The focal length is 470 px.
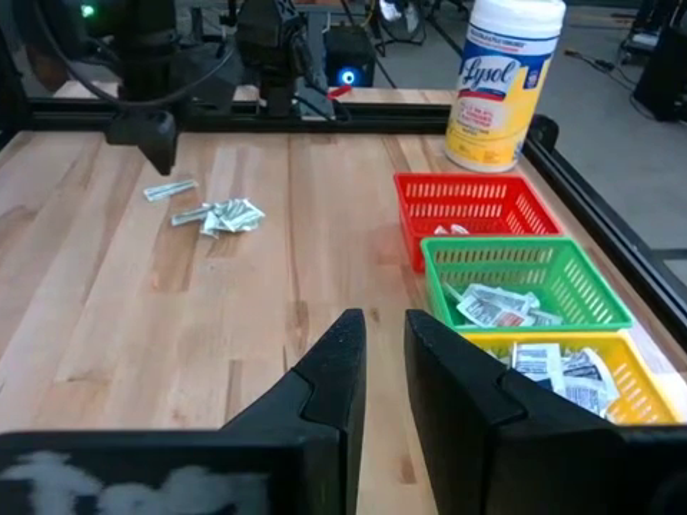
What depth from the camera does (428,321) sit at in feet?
0.321

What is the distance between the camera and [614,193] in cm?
240.8

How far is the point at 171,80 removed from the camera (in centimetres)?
43.8

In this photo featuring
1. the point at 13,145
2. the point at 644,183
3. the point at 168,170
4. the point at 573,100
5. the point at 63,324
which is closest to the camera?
the point at 63,324

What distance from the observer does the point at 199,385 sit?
0.362 meters

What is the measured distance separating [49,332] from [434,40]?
156.14 inches

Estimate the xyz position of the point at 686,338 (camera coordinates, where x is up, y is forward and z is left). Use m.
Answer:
(-0.075, 0.419, -0.316)

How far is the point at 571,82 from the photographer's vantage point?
3.693 meters

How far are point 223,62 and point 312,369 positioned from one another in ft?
1.449

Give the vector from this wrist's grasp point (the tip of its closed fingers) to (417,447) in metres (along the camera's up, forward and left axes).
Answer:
(-0.118, 0.224, -0.040)

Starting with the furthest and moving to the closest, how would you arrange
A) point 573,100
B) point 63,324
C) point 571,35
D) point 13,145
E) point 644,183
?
point 571,35
point 573,100
point 644,183
point 13,145
point 63,324

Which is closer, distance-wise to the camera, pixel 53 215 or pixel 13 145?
pixel 53 215

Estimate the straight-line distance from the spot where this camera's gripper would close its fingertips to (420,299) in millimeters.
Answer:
346

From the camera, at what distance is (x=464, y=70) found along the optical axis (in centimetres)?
59.2

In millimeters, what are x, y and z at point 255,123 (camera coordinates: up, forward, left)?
(196, 685, 129)

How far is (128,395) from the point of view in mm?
351

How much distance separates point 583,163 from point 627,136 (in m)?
0.625

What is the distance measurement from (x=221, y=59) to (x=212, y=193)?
0.165 m

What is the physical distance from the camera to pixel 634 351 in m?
0.339

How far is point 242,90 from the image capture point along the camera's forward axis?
2.512 feet

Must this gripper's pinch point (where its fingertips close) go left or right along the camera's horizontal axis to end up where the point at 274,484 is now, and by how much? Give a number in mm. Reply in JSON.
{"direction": "left", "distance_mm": 18}

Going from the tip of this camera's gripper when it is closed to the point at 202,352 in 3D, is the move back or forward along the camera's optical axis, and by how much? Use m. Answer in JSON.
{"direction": "forward", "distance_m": 0.277}

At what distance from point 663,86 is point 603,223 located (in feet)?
11.264

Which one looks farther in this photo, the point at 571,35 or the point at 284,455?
the point at 571,35

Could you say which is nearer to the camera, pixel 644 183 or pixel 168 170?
pixel 168 170

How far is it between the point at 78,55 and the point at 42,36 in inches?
1.06

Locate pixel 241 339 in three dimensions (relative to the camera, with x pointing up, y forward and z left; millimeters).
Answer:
(-70, 397, 87)
